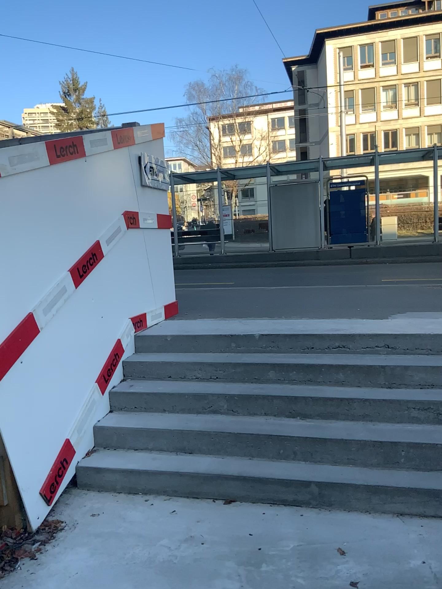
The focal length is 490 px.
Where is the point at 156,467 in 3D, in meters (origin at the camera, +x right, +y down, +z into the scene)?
(-0.42, 1.18, 3.22)

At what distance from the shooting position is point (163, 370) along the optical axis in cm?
397

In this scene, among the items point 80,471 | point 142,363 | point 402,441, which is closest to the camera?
point 402,441

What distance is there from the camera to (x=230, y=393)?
143 inches

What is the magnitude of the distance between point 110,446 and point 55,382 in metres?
0.65

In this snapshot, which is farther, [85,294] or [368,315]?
[368,315]

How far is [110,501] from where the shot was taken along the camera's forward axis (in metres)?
3.09

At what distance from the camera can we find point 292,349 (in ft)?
13.1

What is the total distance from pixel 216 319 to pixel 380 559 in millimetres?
2542

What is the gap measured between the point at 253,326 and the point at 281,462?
4.52 feet

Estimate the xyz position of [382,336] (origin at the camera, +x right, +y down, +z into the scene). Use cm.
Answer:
(129, 38, 389)

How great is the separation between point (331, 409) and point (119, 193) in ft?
8.40

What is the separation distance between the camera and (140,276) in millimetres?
4809

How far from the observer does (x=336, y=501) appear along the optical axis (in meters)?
2.88

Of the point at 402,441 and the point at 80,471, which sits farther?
the point at 80,471

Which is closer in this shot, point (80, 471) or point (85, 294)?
point (80, 471)

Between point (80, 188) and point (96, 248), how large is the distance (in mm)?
490

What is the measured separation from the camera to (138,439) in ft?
11.4

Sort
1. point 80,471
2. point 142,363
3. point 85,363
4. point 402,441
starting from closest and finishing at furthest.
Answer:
point 402,441 → point 80,471 → point 85,363 → point 142,363

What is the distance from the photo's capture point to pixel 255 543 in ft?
8.55

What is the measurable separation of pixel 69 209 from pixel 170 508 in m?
2.09

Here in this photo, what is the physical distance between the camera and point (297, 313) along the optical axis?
464 centimetres

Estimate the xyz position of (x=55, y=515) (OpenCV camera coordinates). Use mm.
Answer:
(-998, 1378, 2967)
